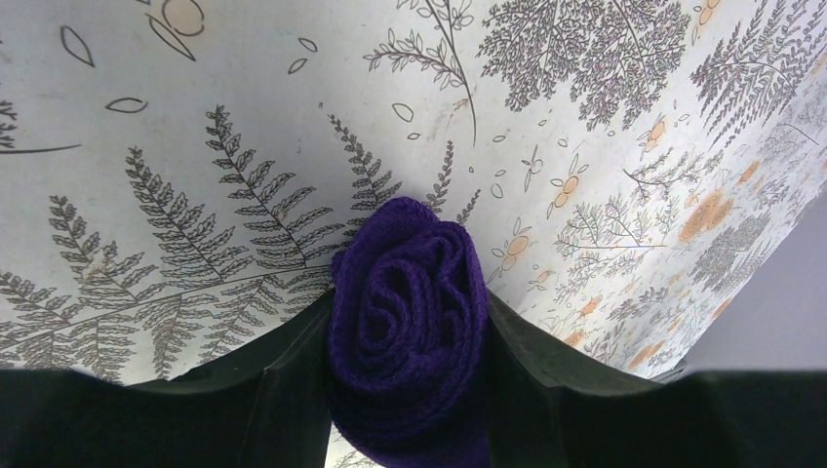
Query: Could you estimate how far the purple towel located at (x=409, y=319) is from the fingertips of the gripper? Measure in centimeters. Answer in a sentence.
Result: The gap is 3.1 cm.
